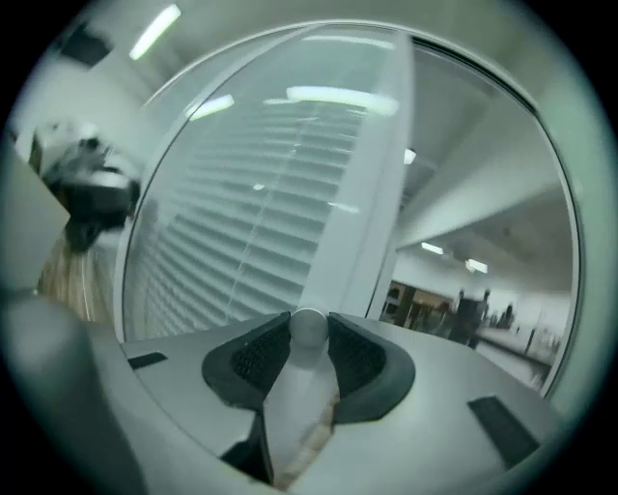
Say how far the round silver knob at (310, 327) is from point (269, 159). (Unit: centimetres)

21 cm.

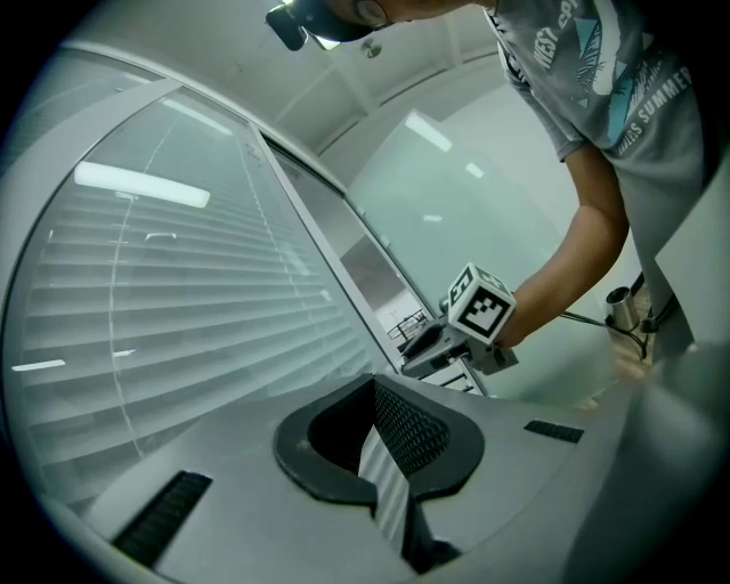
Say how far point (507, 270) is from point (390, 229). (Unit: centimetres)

94 cm.

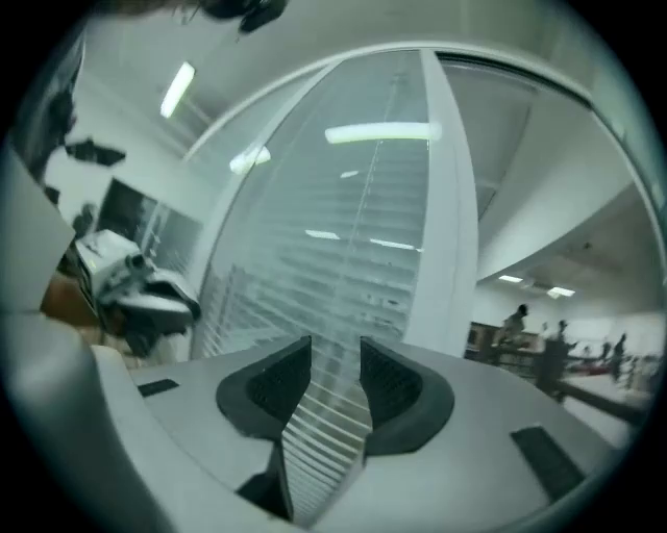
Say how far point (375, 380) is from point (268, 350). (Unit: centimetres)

6 cm.

